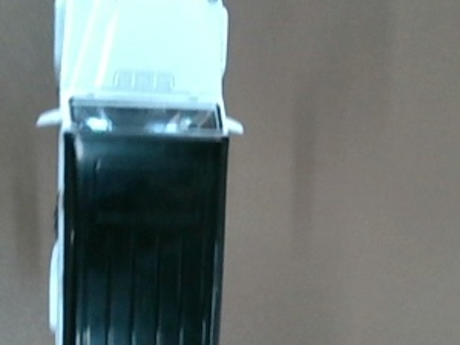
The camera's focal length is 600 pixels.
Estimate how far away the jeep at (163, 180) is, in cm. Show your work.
True size ≈ 4.0 cm
Edges: (58, 186), (226, 177)
Apparent size = √((226 - 58)² + (186 - 177)²) = 168 px
Distance = focal length × true size / apparent size = 600 × 4.0 / 168 = 14.3 cm
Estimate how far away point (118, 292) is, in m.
0.14
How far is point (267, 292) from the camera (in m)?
0.22
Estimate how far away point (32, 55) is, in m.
0.19
